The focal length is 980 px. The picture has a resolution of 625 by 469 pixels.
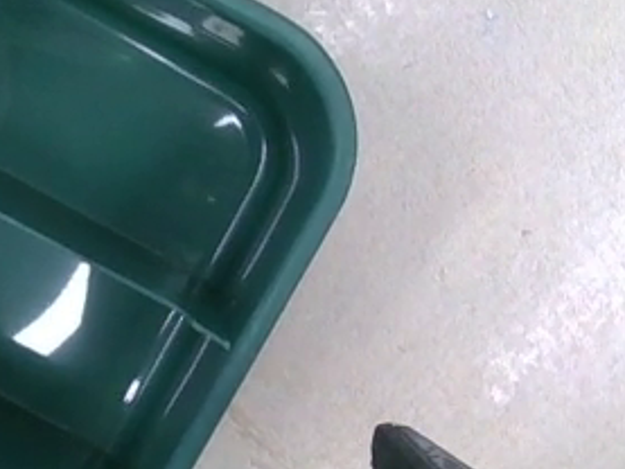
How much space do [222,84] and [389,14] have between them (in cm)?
5.1

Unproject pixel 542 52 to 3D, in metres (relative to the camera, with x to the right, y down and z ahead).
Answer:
(0.063, -0.051, 0.288)

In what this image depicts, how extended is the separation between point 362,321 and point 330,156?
9.8 centimetres

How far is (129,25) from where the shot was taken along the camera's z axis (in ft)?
0.887

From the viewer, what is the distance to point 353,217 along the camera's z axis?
0.942 ft

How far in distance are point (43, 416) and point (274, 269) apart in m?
0.114

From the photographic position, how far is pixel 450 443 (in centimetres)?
29.5

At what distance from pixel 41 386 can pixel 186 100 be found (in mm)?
94

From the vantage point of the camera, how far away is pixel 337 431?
29.2cm

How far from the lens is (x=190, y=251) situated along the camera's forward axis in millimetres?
281

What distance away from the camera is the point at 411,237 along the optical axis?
0.289m

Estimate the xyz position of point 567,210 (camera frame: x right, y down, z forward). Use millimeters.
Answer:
(71, -6, 293)

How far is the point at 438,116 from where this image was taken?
287 mm

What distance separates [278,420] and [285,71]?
11.8 cm

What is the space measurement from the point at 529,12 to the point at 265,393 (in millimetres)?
132

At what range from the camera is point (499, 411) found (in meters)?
0.296

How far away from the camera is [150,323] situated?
28.1 cm

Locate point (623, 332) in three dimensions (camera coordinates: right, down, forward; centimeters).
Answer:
(8.9, 2.9, 29.7)
